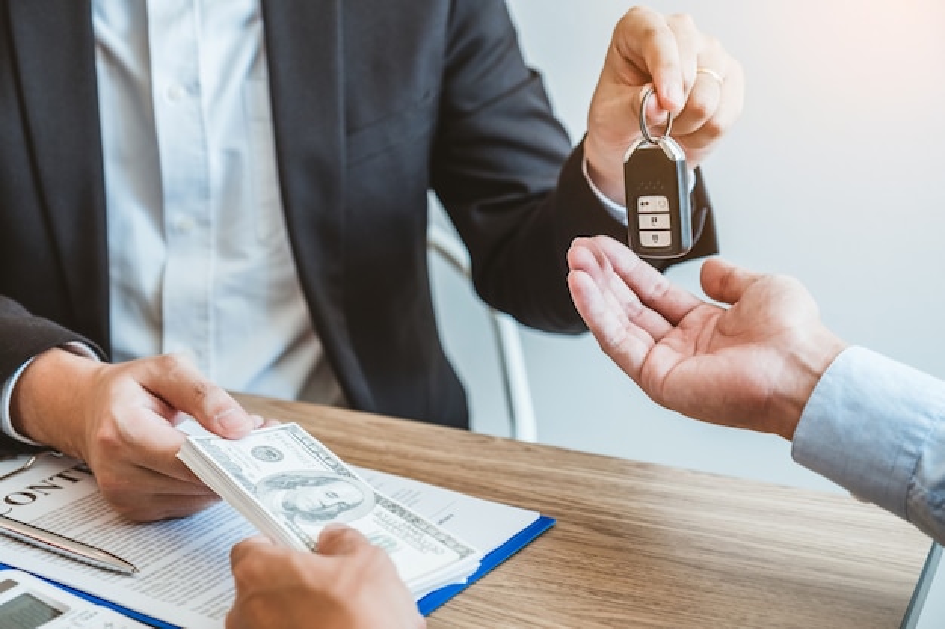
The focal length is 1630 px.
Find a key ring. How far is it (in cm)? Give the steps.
Pixel: (643, 119)
Edge pixels: (646, 88), (655, 142)
Apparent size = √((655 − 646)² + (142 − 88)²) = 55 px
True size ≈ 3.1 cm
Depth = focal length × true size / apparent size = 1630 × 3.1 / 55 = 91.9 cm
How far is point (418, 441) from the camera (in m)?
1.062
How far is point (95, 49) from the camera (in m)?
1.190
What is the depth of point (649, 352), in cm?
92.5
